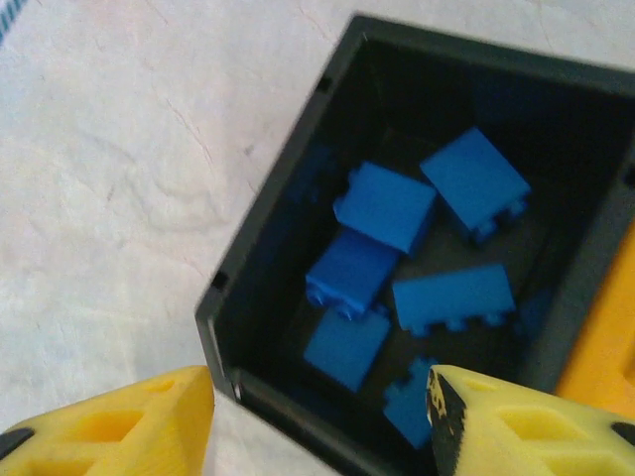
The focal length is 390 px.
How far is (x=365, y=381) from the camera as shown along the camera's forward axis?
20.1 cm

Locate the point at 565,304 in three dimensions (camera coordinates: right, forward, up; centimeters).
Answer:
(7.5, 11.5, -2.0)

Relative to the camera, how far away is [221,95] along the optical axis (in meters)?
0.275

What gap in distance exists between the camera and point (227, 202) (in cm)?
25.4

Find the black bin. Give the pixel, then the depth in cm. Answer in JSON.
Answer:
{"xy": [266, 233], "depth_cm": 15.7}

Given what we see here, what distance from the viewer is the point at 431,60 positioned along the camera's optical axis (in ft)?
0.500

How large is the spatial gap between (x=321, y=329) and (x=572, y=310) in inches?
4.43

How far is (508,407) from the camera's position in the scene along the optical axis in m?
0.069

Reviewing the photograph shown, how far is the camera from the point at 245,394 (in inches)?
7.20

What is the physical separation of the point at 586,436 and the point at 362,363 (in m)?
0.131

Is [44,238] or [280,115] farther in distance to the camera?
[44,238]

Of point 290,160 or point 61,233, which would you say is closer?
point 290,160

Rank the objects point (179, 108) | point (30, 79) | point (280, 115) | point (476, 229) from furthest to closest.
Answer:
point (30, 79), point (179, 108), point (280, 115), point (476, 229)

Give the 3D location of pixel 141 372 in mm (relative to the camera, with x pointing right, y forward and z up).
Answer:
(-109, 246, -84)

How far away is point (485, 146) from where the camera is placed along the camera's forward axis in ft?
0.577

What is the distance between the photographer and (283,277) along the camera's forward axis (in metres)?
0.187

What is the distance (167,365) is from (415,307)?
0.525ft

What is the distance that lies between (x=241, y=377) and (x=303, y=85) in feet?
0.603
